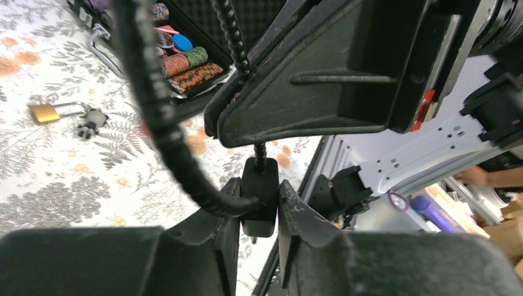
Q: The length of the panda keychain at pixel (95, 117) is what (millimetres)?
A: 54
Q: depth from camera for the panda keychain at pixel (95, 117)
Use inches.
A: 16.6
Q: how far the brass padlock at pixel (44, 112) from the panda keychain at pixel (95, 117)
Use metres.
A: 0.063
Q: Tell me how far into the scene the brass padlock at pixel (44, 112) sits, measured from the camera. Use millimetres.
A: 385
